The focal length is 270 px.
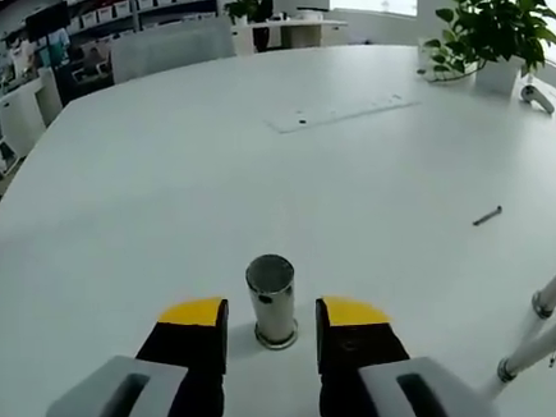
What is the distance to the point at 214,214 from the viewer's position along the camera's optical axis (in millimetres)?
226

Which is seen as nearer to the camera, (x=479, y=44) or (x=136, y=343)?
(x=136, y=343)

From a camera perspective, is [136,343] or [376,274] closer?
[136,343]

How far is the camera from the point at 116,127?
39.2 centimetres

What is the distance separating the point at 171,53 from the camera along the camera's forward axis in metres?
0.720

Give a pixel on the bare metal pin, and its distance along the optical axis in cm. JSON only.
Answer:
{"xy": [271, 293], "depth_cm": 10.1}

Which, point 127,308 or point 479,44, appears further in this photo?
point 479,44

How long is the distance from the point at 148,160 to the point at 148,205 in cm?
9.0

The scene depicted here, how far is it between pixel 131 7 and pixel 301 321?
495.8 centimetres

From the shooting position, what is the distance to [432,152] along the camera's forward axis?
0.948ft

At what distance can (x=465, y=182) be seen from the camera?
24.4 cm

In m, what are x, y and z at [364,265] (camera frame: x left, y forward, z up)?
(-0.061, 0.182, -0.041)

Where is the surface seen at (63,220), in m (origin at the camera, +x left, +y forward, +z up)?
(0.225, 0.220, -0.019)

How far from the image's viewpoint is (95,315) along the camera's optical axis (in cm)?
14.9

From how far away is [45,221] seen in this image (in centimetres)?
21.7

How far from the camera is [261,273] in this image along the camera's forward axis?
4.19 inches

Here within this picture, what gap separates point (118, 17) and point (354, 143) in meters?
4.856

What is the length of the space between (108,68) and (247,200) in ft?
14.643
